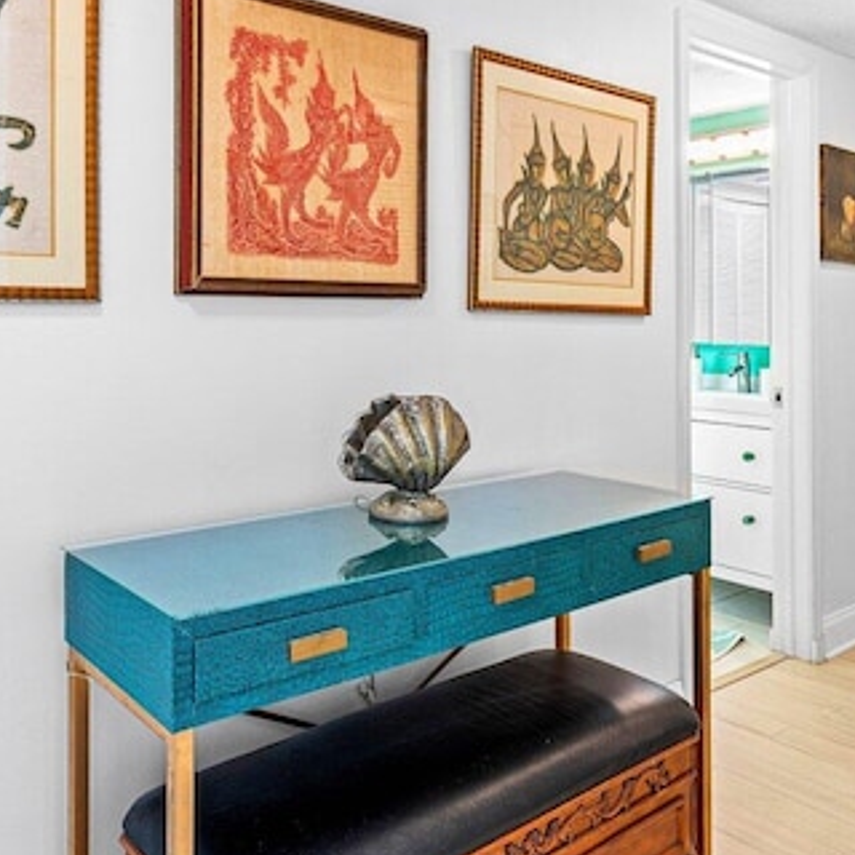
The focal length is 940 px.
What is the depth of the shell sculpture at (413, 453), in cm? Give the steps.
Endpoints: (404, 395), (404, 527)
Actual size: about 26.4 cm
Apparent size = 527 - 395 = 132 px
Depth = focal length * actual size / apparent size = 940 * 26.4 / 132 = 188.0 cm
